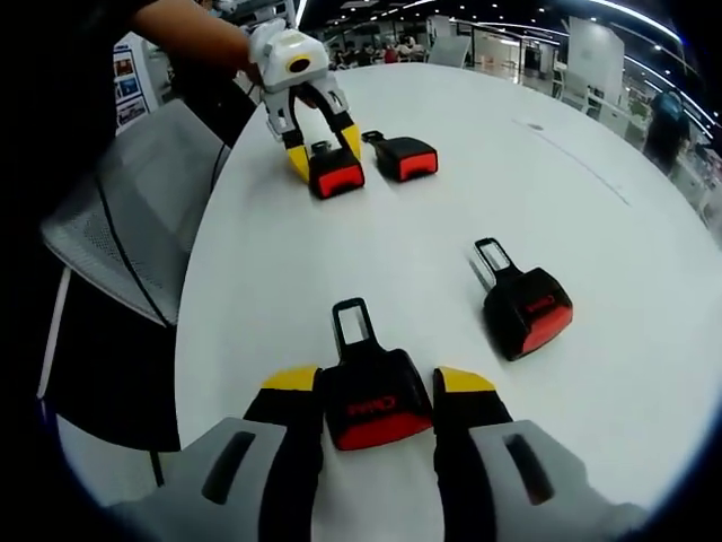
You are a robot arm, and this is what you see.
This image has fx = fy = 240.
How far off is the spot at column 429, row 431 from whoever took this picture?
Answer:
10.8 centimetres
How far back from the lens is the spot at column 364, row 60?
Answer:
376.6 centimetres
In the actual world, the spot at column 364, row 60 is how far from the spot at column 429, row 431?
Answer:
583.9 centimetres
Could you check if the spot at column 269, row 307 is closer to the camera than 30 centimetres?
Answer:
yes
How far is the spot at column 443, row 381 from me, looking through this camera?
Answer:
9.1 centimetres
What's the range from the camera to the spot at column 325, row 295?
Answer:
17.5 centimetres
